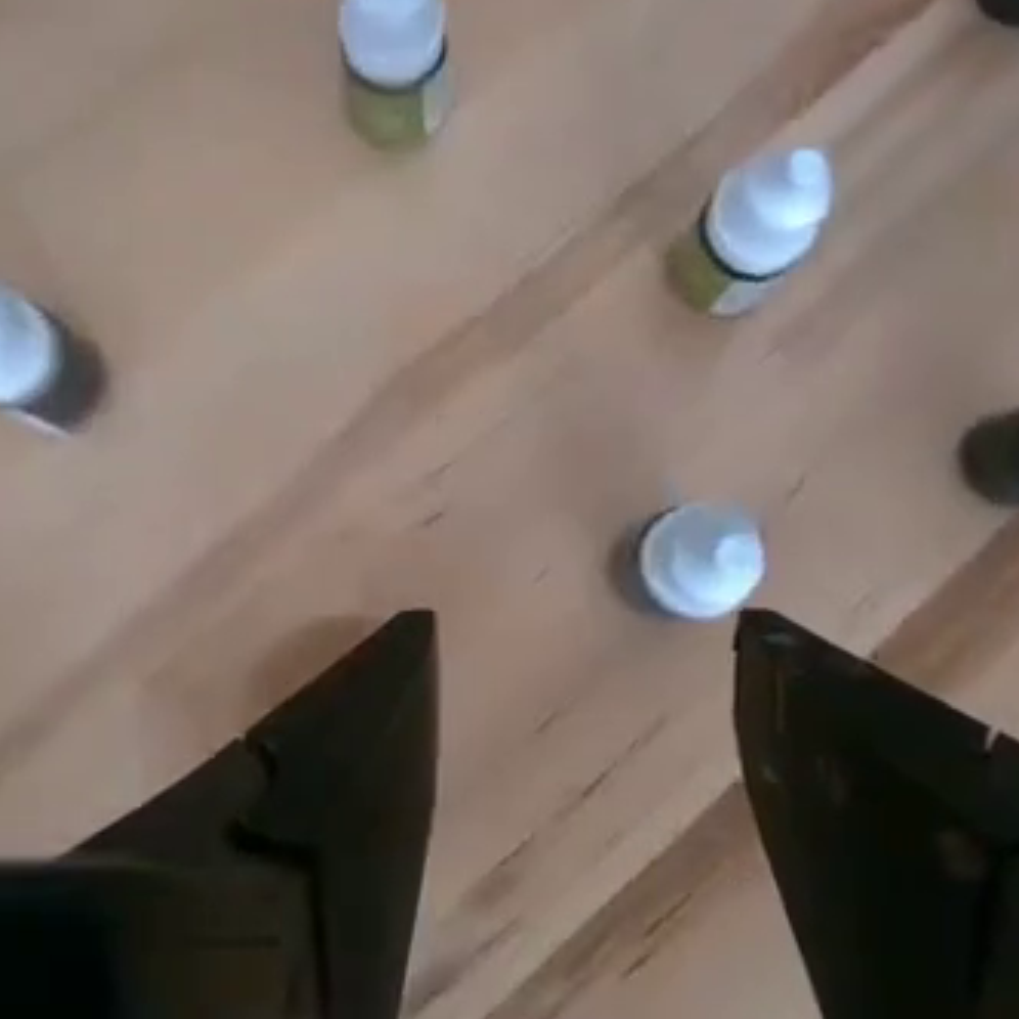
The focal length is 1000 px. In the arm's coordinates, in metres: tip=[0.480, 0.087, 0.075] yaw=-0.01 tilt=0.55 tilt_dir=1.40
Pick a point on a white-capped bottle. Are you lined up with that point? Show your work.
White-capped bottle: pixel (701, 563)
Going straight down, the gripper lands at: (518, 653)
Offset right in the image ≈ 0.022 m
Offset up in the image ≈ 0.012 m
Image right, in the arm's axes = (cos(yaw), sin(yaw)) = (cos(-0.01), sin(-0.01)) = (1.000, -0.010)
Image up, in the arm's axes = (-sin(yaw), cos(yaw)) = (0.010, 1.000)
Move = offset right × image right + offset up × image up = 0.022 × (1.000, -0.010) + 0.012 × (0.010, 1.000) = (0.022, 0.012) m
New position = tip + move = (0.480, 0.087) + (0.022, 0.012) = (0.502, 0.099) m
Distance to move = √(0.022² + 0.012²) = 0.025 m
Lined up (within 0.02 m)? 0.025 ≥ 0.02, so no
